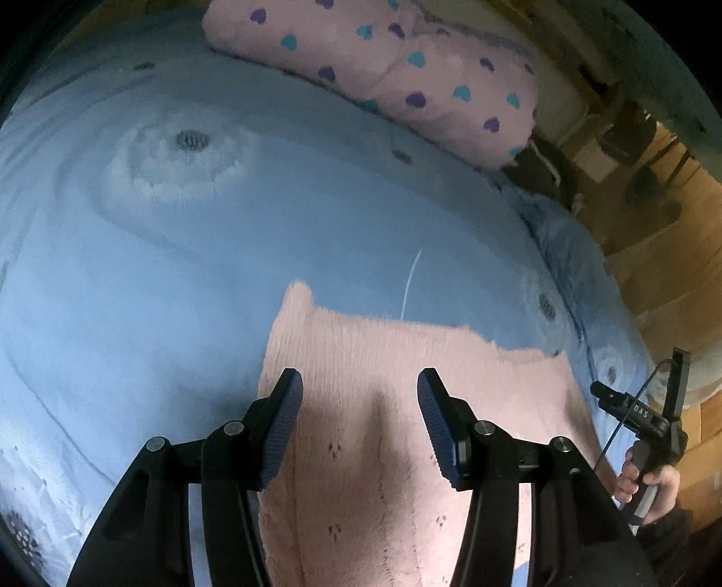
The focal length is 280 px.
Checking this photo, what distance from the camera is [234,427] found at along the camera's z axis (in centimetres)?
7.0

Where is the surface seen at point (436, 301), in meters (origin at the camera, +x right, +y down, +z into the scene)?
(0.075, -0.002, 0.272)

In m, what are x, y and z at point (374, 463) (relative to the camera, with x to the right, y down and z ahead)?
(0.008, 0.100, 0.153)

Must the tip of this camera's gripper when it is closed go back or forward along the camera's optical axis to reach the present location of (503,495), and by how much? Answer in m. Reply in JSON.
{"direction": "back", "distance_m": 0.084}

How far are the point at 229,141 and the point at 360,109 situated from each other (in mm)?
369

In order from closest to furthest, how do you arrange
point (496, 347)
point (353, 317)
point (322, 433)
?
1. point (322, 433)
2. point (353, 317)
3. point (496, 347)

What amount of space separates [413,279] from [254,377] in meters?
0.179

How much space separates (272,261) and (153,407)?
0.135 meters

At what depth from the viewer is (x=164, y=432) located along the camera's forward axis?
11.0cm

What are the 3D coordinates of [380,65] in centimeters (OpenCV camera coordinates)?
(3.8, -48.0, 40.4)

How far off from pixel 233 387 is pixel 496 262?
0.396m

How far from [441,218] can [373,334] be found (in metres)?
0.239

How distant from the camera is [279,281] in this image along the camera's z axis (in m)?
0.197

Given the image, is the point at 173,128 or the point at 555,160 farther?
the point at 555,160

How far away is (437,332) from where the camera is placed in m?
0.246

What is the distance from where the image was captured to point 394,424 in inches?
7.00

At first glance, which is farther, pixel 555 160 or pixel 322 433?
pixel 555 160

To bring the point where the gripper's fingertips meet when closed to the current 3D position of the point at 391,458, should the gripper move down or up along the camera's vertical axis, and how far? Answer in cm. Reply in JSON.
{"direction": "down", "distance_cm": 6.7}

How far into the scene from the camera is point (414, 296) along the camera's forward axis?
0.260 m

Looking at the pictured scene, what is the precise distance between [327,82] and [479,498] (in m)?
0.666

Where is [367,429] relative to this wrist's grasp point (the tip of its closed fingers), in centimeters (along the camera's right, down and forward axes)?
(0.4, 4.7, 3.6)

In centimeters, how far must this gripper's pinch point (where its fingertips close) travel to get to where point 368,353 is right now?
7.1

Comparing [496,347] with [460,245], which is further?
[460,245]

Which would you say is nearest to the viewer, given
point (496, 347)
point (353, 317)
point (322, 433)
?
point (322, 433)

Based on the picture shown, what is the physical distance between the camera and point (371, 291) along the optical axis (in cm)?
23.7

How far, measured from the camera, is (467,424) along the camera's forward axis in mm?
76

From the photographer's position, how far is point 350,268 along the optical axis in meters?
0.238
